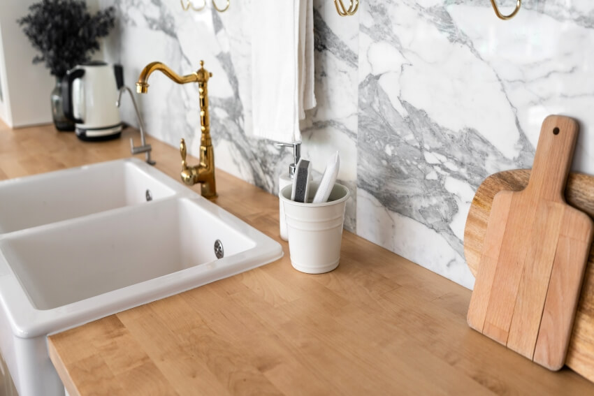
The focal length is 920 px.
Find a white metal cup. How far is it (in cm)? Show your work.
Pixel: (315, 229)
Opposite edges: (312, 273), (319, 182)
Size in the image = sqrt((319 - 312)^2 + (273 - 182)^2) = 91 px
Physical size ≈ 15.8 cm
Distance from the camera = focal length * physical size / size in the image = 920 * 15.8 / 91 = 159.7 cm
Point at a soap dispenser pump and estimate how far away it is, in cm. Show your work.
Pixel: (287, 181)
Opposite edges: (280, 237), (293, 143)
Size in the image = sqrt((293 - 280)^2 + (237 - 143)^2) = 95 px
Physical size ≈ 17.8 cm
Distance from the camera = focal length * physical size / size in the image = 920 * 17.8 / 95 = 172.4 cm
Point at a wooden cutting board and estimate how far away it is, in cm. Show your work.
Pixel: (534, 256)
Opposite edges: (520, 353), (555, 116)
Size in the image = sqrt((555 - 520)^2 + (353 - 116)^2) = 240 px
Physical size ≈ 35.7 cm
Distance from the camera = focal length * physical size / size in the image = 920 * 35.7 / 240 = 136.8 cm
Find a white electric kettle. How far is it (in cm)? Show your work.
Pixel: (93, 100)
Opposite edges: (90, 61), (97, 140)
Size in the image = sqrt((97 - 90)^2 + (140 - 61)^2) = 79 px
Physical size ≈ 20.9 cm
Distance from the camera = focal length * physical size / size in the image = 920 * 20.9 / 79 = 243.4 cm
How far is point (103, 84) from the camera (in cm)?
245.3
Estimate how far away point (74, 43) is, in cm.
259.8
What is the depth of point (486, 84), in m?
1.455
